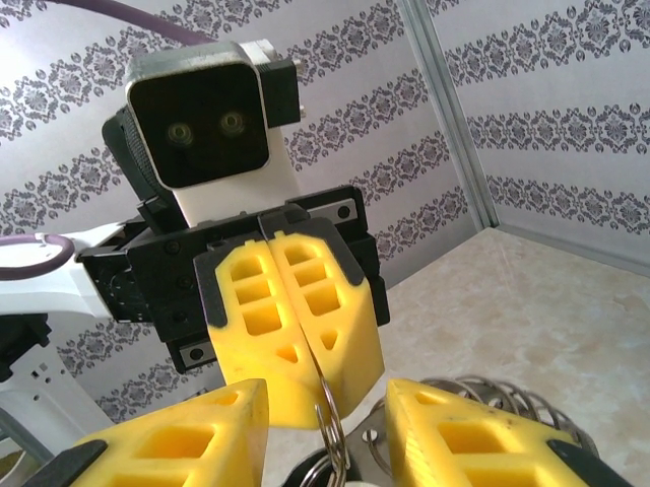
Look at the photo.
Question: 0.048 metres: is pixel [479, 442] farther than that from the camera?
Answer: yes

